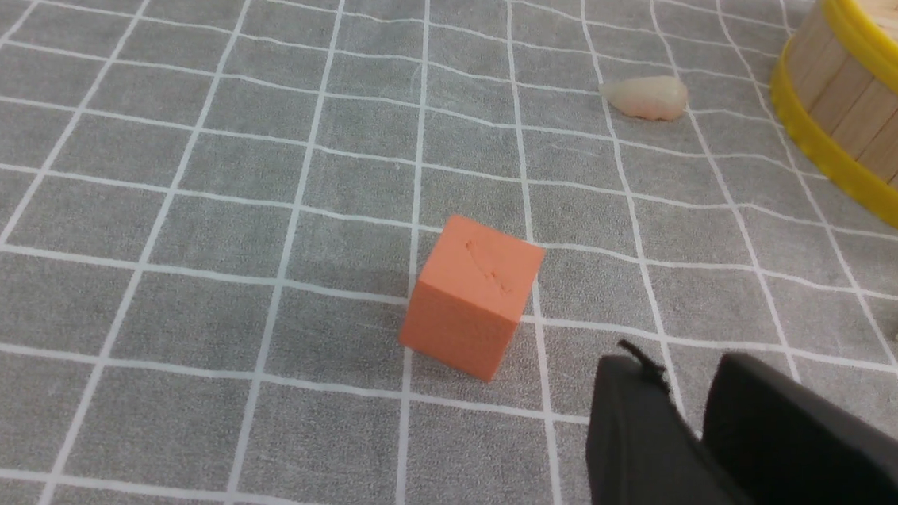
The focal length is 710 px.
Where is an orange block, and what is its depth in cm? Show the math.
Position in the image: (472, 289)
Edges: (443, 362), (497, 231)
Size in the image = sqrt((497 - 443)^2 + (362 - 231)^2) = 142 px
Real size: about 4.8 cm
Distance = focal length * real size / size in the image = 710 * 4.8 / 142 = 24.0 cm
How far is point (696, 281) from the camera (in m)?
0.297
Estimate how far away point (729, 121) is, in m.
0.391
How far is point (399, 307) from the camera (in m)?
0.254
